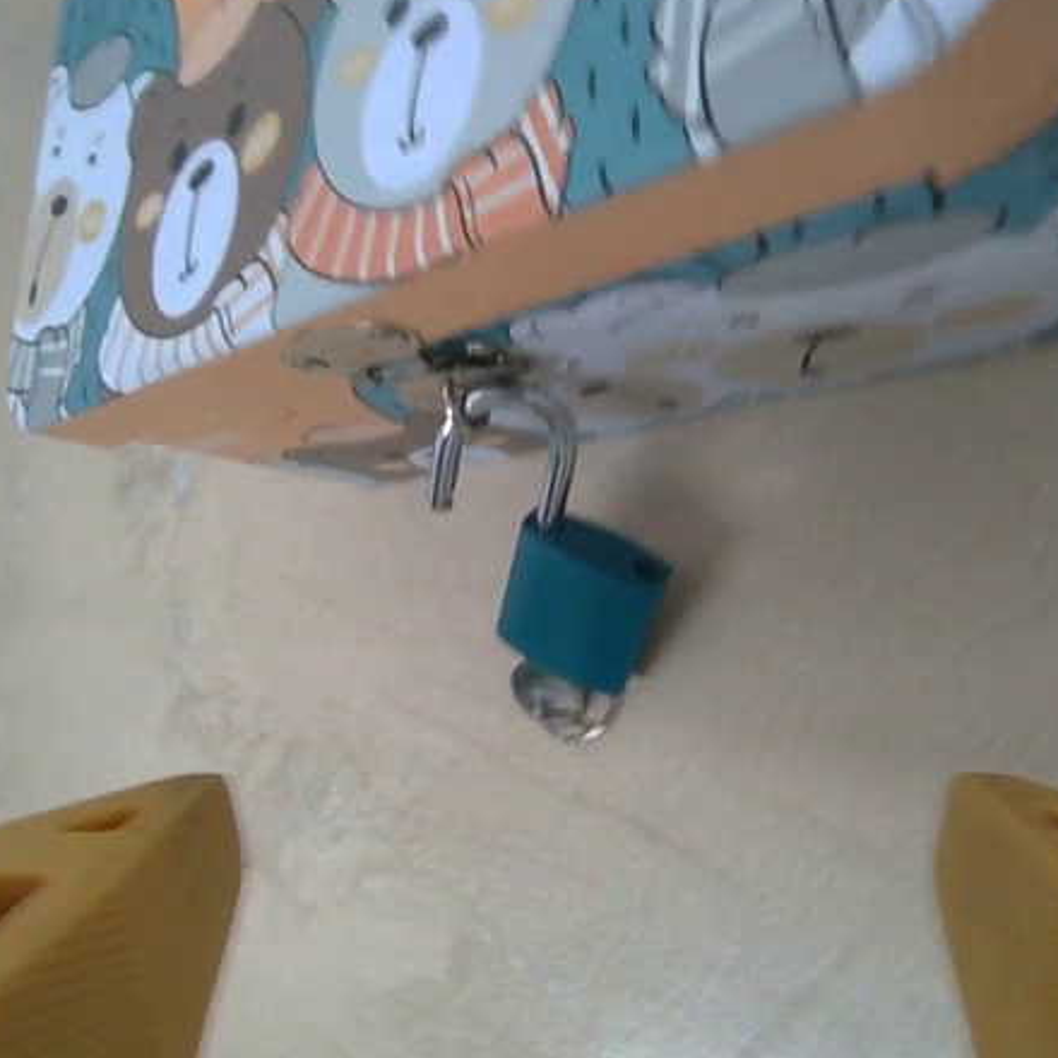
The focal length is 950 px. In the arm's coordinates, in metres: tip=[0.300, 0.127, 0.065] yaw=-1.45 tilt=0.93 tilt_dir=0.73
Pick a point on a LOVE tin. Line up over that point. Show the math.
LOVE tin: pixel (539, 147)
Where the gripper would land: (827, 790)
Error right in the picture: about 0.008 m (measured in the arm's xy plane; from this camera angle, the point appears left of the landing spot)
Error up in the picture: about 0.064 m
Picture right, in the arm's axes = (cos(yaw), sin(yaw)) = (cos(-1.45), sin(-1.45)) = (0.121, -0.993)
Picture up, in the arm's axes = (-sin(yaw), cos(yaw)) = (0.993, 0.121)
Move = error right * picture right + error up * picture up = 0.008 * (0.121, -0.993) + 0.064 * (0.993, 0.121) = (0.065, 0.000) m
Target = tip + move = (0.300, 0.127) + (0.065, 0.000) = (0.365, 0.127) m
Length of the move = sqrt(0.065^2 + 0.000^2) = 0.065 m
Lined up before moving (within 0.02 m)? 0.065 >= 0.02, so no
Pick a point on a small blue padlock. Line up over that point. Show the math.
Small blue padlock: pixel (583, 592)
Where the gripper would land: (827, 790)
Error right in the picture: about -0.029 m
Error up in the picture: about 0.029 m
Picture right, in the arm's axes = (cos(yaw), sin(yaw)) = (cos(-1.45), sin(-1.45)) = (0.121, -0.993)
Picture up, in the arm's axes = (-sin(yaw), cos(yaw)) = (0.993, 0.121)
Move = error right * picture right + error up * picture up = -0.029 * (0.121, -0.993) + 0.029 * (0.993, 0.121) = (0.025, 0.032) m
Target = tip + move = (0.300, 0.127) + (0.025, 0.032) = (0.325, 0.159) m
Length of the move = sqrt(0.025^2 + 0.032^2) = 0.041 m
Lined up before moving (within 0.02 m)? 0.041 >= 0.02, so no
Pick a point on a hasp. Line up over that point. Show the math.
Hasp: pixel (383, 364)
Where the gripper would land: (827, 790)
Error right in the picture: about -0.034 m
Error up in the picture: about 0.057 m
Picture right, in the arm's axes = (cos(yaw), sin(yaw)) = (cos(-1.45), sin(-1.45)) = (0.121, -0.993)
Picture up, in the arm's axes = (-sin(yaw), cos(yaw)) = (0.993, 0.121)
Move = error right * picture right + error up * picture up = -0.034 * (0.121, -0.993) + 0.057 * (0.993, 0.121) = (0.052, 0.041) m
Target = tip + move = (0.300, 0.127) + (0.052, 0.041) = (0.352, 0.168) m
Length of the move = sqrt(0.052^2 + 0.041^2) = 0.066 m
Lined up before moving (within 0.02 m)? 0.066 >= 0.02, so no
